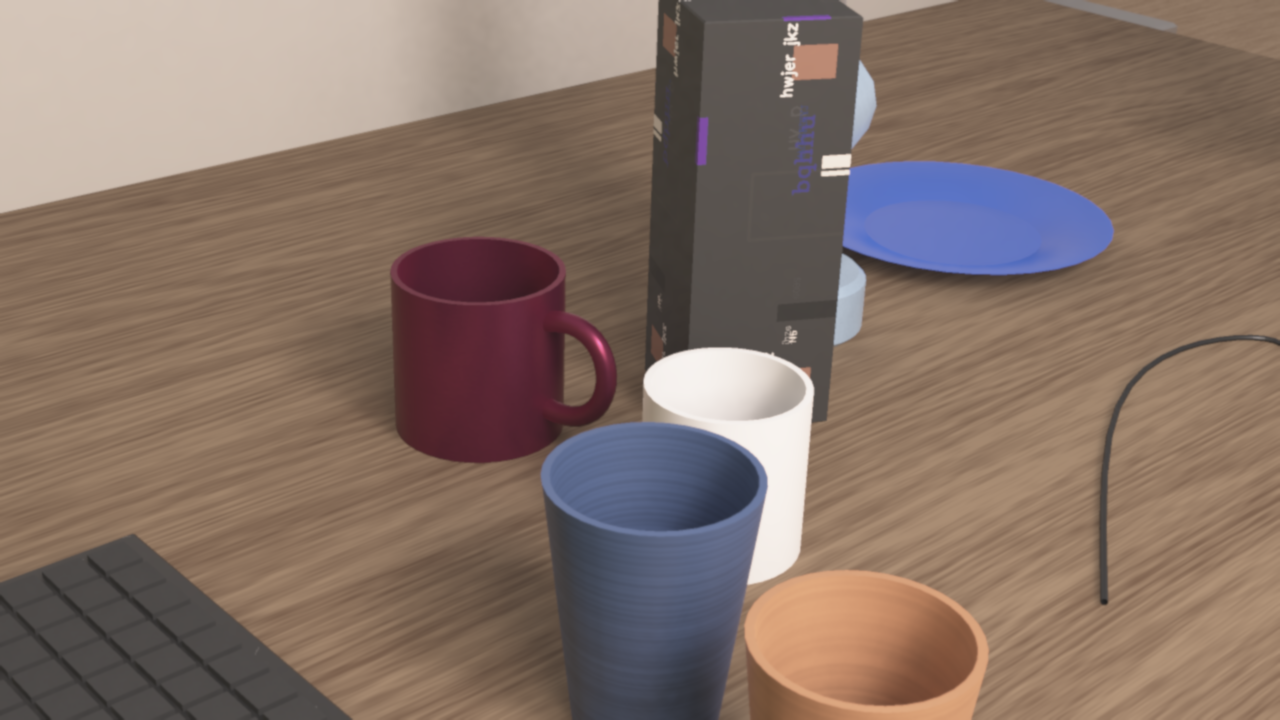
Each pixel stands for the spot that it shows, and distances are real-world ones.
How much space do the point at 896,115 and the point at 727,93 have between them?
56.9 centimetres

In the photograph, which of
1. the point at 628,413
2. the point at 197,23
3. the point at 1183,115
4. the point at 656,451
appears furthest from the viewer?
the point at 1183,115

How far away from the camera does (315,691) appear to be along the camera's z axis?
61.0cm

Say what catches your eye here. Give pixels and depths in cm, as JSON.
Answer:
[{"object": "plate", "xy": [969, 219], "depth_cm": 108.6}, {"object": "cup", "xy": [650, 585], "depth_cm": 56.1}]

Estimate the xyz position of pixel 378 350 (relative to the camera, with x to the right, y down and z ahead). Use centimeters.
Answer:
(-13.8, -0.5, 89.5)

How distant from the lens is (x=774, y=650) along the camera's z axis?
531mm

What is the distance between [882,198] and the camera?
110.8 centimetres

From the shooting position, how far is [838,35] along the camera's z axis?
75.0 centimetres

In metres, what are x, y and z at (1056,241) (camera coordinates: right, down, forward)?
(0.257, -0.073, 1.046)

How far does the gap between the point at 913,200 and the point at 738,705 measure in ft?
1.814

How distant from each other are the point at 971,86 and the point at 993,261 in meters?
0.383

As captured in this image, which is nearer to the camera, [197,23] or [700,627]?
[700,627]

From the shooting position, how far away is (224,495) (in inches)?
29.82

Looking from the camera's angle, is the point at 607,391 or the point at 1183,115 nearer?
the point at 607,391

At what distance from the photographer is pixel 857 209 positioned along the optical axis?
108.7 centimetres

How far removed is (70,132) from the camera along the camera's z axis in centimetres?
106.5

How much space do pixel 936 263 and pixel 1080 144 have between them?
30.2 centimetres

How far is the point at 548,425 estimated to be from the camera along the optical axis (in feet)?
2.634
